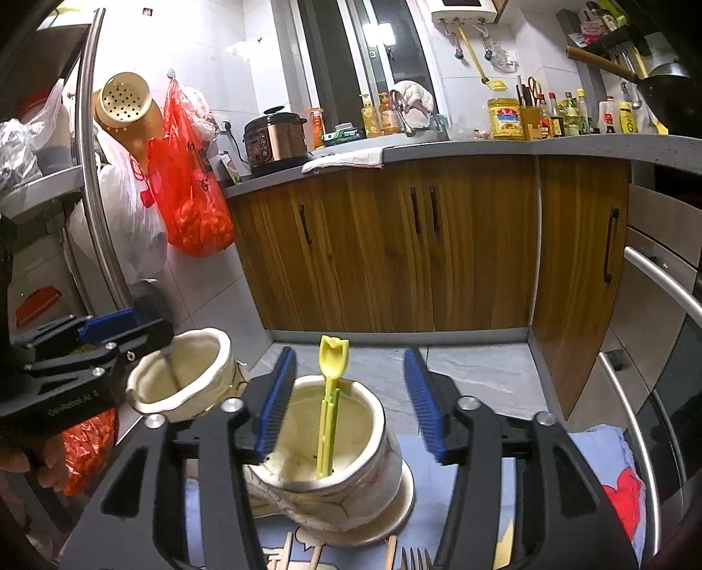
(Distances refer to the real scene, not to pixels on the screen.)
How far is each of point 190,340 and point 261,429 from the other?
0.133m

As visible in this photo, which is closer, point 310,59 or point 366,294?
point 366,294

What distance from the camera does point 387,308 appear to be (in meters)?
1.041

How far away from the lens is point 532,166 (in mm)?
651

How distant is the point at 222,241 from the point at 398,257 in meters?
0.615

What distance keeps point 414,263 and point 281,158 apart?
67.6 centimetres

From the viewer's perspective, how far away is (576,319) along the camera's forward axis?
0.499 meters

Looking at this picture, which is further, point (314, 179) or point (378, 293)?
point (378, 293)

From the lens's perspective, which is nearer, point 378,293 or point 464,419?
point 464,419

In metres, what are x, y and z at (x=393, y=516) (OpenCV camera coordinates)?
(0.033, 0.163, 0.140)

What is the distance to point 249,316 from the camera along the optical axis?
1193mm

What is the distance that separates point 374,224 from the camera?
0.904m

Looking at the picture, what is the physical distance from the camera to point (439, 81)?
1.052 m

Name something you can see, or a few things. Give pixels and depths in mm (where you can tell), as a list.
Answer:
- fork (415, 559)
- yellow utensil (331, 404): 147 mm
- cloth (606, 456)

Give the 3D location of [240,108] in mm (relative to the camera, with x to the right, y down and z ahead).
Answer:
(-547, -910, 1072)

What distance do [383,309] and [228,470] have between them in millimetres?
1015

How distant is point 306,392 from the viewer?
161 millimetres

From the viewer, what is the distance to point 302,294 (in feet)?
3.694
